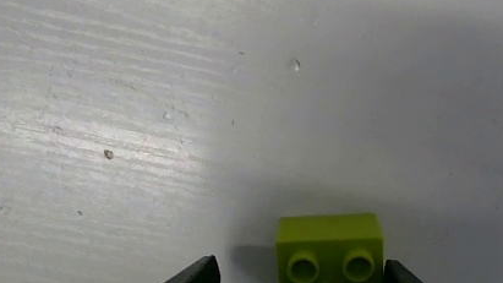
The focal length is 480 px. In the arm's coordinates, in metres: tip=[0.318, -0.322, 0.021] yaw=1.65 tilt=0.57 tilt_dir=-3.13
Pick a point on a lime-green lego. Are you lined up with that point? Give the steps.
Lime-green lego: pixel (331, 271)
Going straight down, the gripper lands at: (298, 267)
Error right in the picture ≈ 0.009 m
Error up in the picture ≈ 0.003 m
Picture right, in the arm's axes = (cos(yaw), sin(yaw)) = (cos(1.65), sin(1.65)) = (-0.079, 0.997)
Picture up, in the arm's axes = (-sin(yaw), cos(yaw)) = (-0.997, -0.079)
Move = error right × picture right + error up × picture up = 0.009 × (-0.079, 0.997) + 0.003 × (-0.997, -0.079) = (-0.004, 0.009) m
Goal = tip + move = (0.318, -0.322) + (-0.004, 0.009) = (0.314, -0.313) m
Length of the move = √((-0.004)² + 0.009²) = 0.010 m
Lined up (within 0.02 m)? 0.010 < 0.02, so yes
